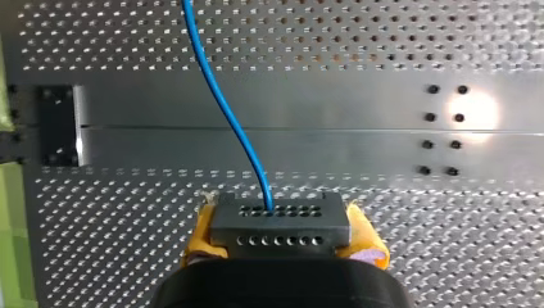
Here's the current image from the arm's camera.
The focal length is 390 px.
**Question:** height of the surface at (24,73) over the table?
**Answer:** Its height is 0.0 cm.

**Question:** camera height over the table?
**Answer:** The camera is at 44.8 cm.

